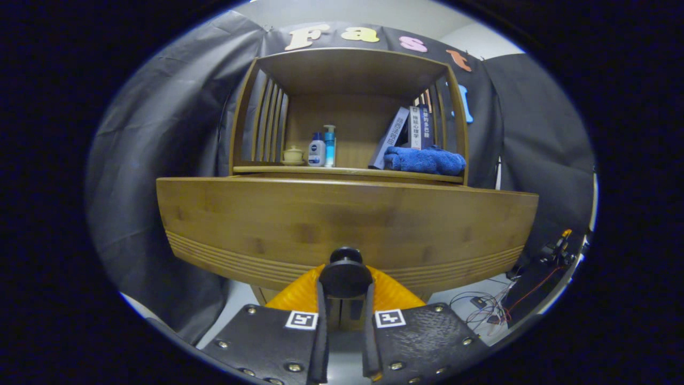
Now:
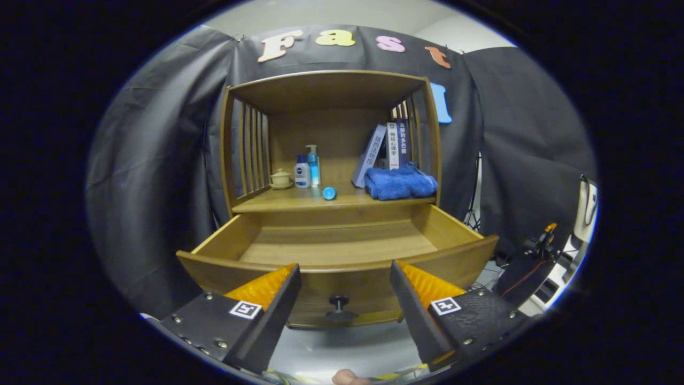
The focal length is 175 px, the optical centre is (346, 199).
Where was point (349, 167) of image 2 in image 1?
[367, 152]
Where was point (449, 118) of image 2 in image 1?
[470, 118]
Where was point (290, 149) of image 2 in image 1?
[307, 130]
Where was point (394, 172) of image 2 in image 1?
[418, 149]
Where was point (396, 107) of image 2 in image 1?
[419, 97]
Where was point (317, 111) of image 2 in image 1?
[339, 95]
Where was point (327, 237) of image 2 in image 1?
hidden
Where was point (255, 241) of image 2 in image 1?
hidden
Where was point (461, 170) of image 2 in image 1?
[481, 171]
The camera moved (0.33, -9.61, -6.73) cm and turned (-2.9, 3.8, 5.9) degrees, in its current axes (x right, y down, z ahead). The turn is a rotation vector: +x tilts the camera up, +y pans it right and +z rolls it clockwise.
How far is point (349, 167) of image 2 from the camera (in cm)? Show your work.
Match in image 1: (367, 152)
Lens distortion: too large to triangulate
Estimated depth ≈ 73.3 cm
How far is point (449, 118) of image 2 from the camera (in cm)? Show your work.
Match in image 1: (470, 118)
Lens distortion: too large to triangulate
Estimated depth ≈ 77.1 cm
